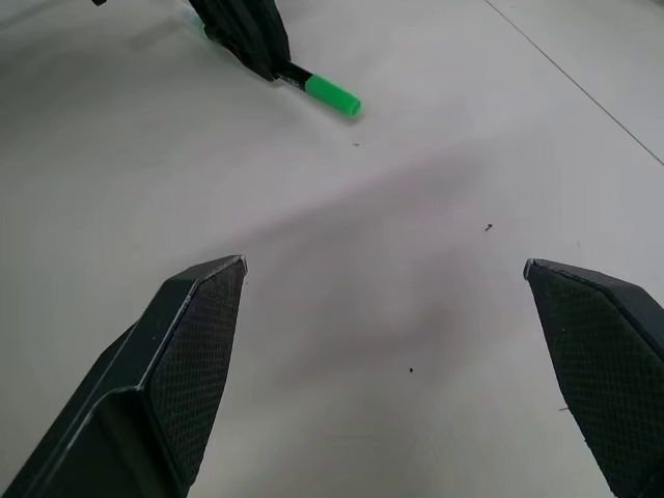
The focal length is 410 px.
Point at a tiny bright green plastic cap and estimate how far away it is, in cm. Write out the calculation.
Position in the image: (324, 90)
Edges: (307, 82), (360, 111)
Size in the image = √((360 − 307)² + (111 − 82)²) = 60 px
Actual size ≈ 3.7 cm
Distance = focal length × actual size / size in the image = 410 × 3.7 / 60 = 25.3 cm
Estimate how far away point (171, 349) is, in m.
0.063
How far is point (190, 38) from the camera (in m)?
0.295
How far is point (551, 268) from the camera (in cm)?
9.1
